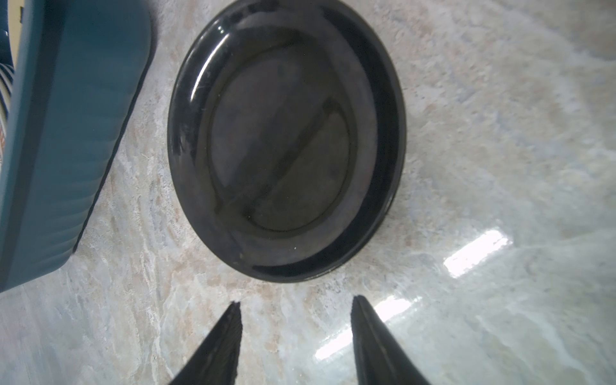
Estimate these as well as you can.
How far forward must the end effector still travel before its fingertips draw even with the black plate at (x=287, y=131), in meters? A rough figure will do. 0.07
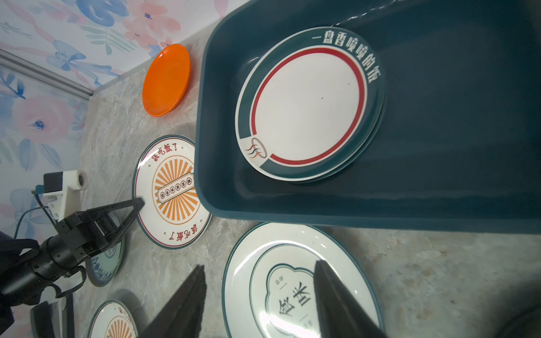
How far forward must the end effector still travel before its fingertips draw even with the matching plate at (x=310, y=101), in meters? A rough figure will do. 0.18
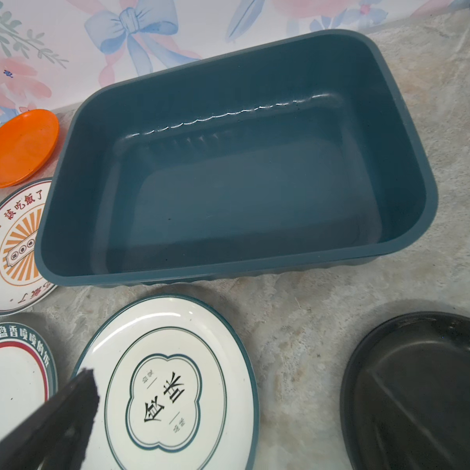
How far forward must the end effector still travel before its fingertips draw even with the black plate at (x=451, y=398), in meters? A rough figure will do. 0.06
